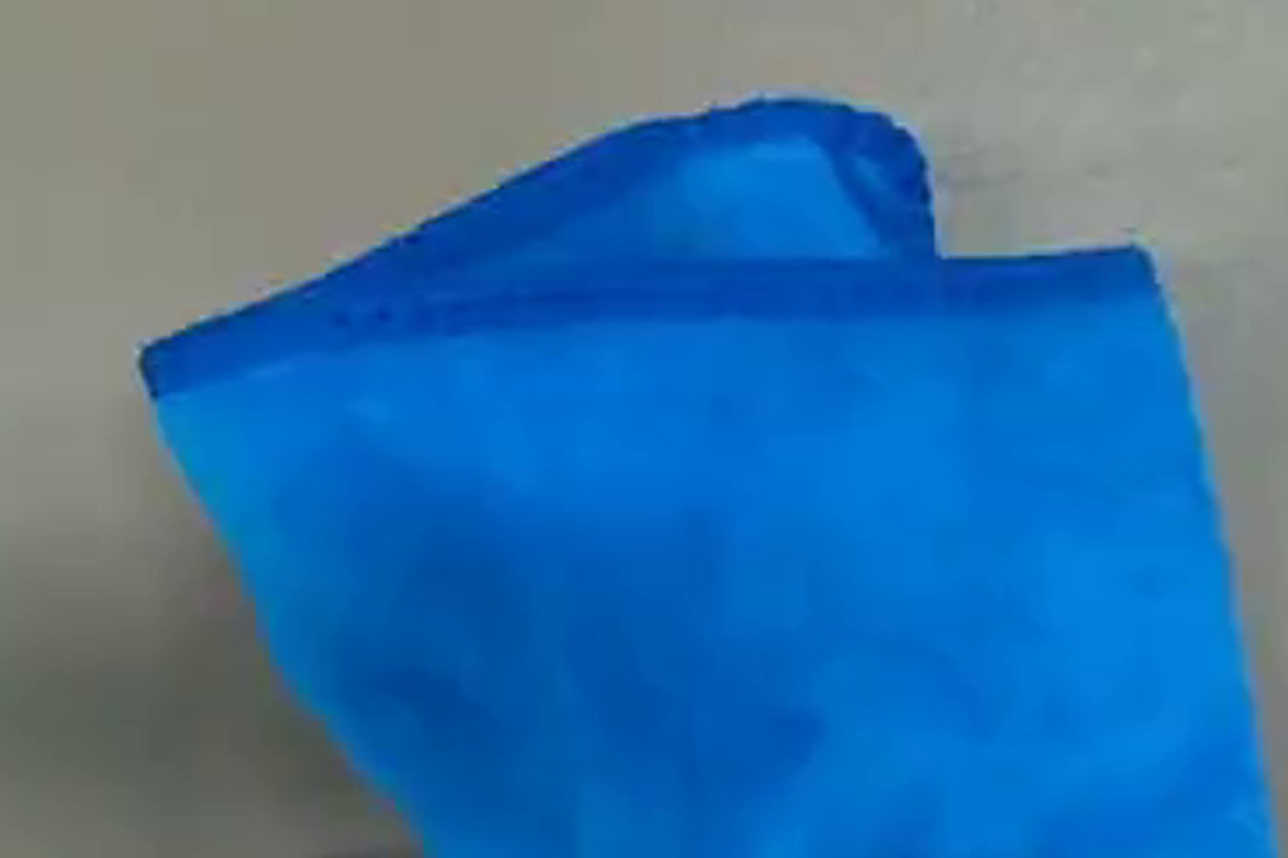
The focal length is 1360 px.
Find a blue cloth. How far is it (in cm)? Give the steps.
Pixel: (750, 705)
Endpoints: (408, 817), (1237, 612)
Size in the image = √((1237 - 408)² + (817 - 612)²) = 854 px
Actual size ≈ 8.6 cm
Distance = focal length · actual size / size in the image = 1360 · 8.6 / 854 = 13.7 cm
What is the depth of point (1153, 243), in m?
0.168
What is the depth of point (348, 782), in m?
0.171
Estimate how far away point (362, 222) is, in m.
0.166
